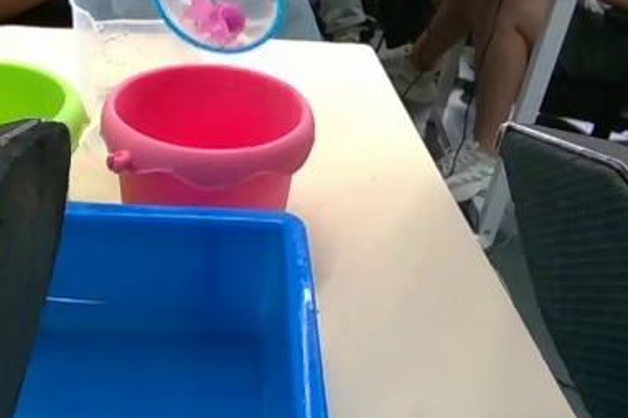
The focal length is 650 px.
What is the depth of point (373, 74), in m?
0.49
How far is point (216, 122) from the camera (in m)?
0.40
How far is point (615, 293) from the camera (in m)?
0.07
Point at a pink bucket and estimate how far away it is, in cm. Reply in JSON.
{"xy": [208, 127], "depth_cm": 39.8}
